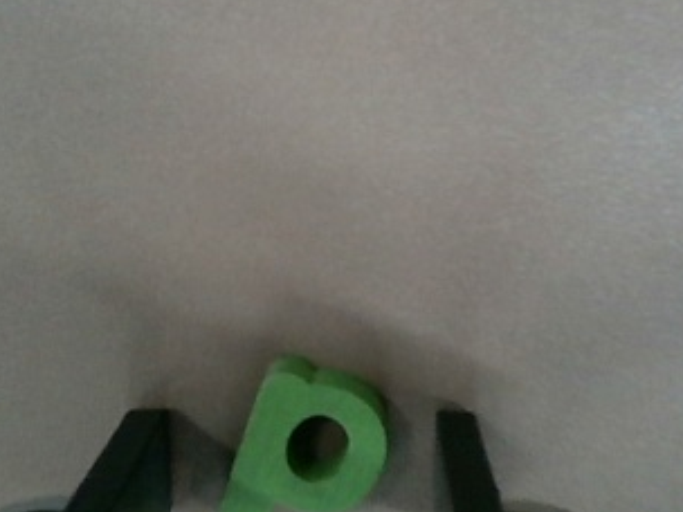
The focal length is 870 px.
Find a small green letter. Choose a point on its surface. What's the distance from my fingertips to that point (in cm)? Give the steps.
Where the fingertips would meet: at (298, 489), depth ≈ 16.4 cm
Small green letter: at (313, 443), depth ≈ 15.3 cm
Ahead = object depth − fingertip depth = 15.3 − 16.4 = -1.1 cm
Right of the fingertips ≈ 0.3 cm
Down from the fingertips ≈ -1.2 cm
Total distance = √(ahead² + right² + down²) = √((-1.1)² + 0.3² + (-1.2)²) = 1.7 cm
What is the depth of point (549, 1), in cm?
14.3
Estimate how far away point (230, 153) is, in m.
0.148
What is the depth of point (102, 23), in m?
0.145
